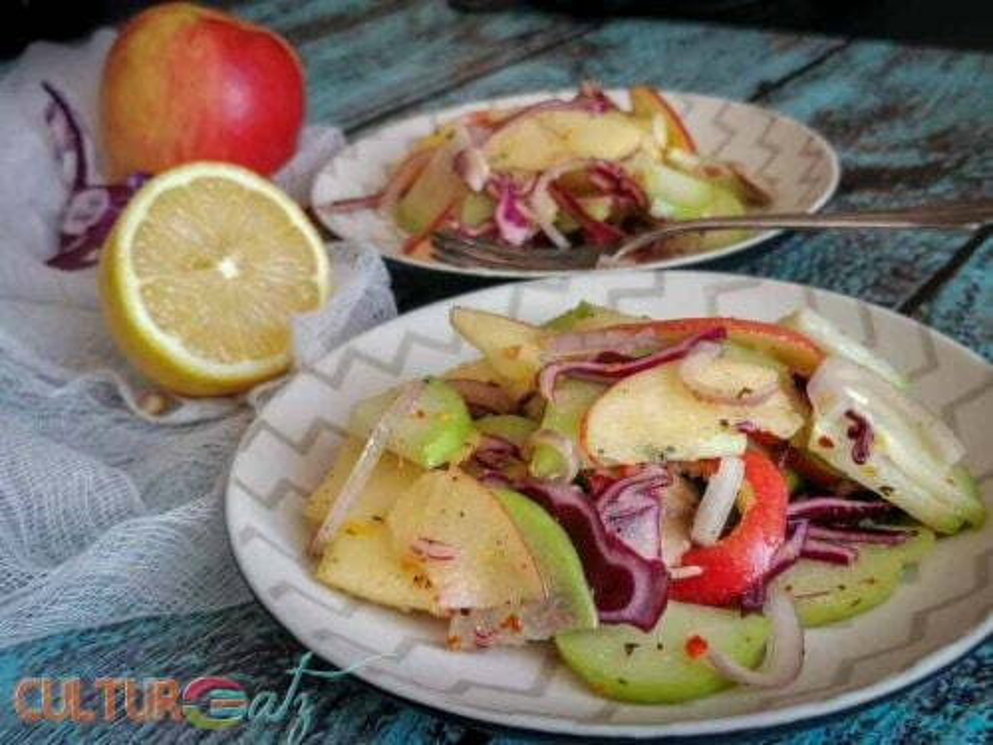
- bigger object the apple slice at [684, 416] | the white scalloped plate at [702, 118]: the white scalloped plate
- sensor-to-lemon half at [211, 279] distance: 53.3 centimetres
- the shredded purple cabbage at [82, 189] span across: 2.7 centimetres
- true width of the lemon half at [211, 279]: 6.4 centimetres
